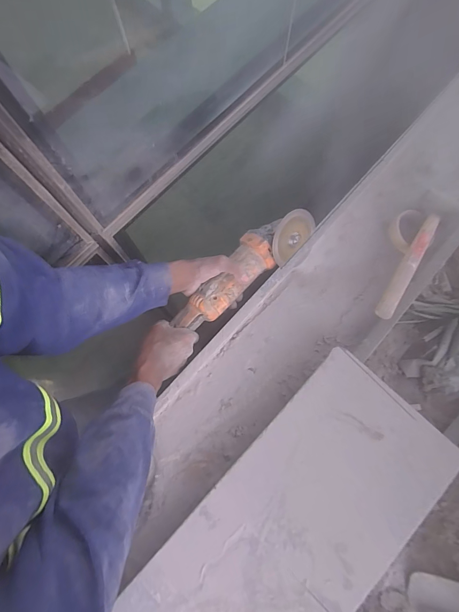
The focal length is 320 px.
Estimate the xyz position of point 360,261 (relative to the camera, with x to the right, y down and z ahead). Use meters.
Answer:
(0.263, -0.089, 0.643)

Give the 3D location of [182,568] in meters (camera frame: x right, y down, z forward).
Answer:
(-0.069, 0.385, 0.468)

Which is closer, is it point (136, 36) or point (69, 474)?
point (69, 474)

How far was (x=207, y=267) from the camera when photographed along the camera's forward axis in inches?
21.92

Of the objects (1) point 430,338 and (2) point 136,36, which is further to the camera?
(2) point 136,36

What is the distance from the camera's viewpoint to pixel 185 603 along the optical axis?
17.99 inches

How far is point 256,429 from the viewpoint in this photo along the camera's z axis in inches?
22.06

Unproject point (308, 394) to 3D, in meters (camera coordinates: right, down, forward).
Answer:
(0.130, 0.145, 0.525)

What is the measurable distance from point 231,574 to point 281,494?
130mm

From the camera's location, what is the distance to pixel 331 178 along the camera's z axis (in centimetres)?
71.5

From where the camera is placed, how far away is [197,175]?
0.71 meters

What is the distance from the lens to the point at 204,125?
491 mm

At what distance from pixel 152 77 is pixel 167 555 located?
3.276 ft

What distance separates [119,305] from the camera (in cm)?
44.0

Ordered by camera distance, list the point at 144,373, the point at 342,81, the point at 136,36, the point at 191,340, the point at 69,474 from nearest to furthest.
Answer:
the point at 69,474, the point at 144,373, the point at 191,340, the point at 342,81, the point at 136,36

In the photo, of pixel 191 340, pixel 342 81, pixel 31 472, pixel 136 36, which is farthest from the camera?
pixel 136 36

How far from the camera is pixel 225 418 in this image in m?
0.57

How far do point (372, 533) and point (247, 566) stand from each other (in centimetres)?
18.8

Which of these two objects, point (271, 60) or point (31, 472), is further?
point (271, 60)

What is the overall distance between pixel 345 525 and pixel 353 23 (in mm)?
856

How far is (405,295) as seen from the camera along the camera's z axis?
0.57 metres

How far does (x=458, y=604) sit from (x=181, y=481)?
0.49 m

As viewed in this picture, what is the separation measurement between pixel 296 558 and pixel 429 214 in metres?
0.63
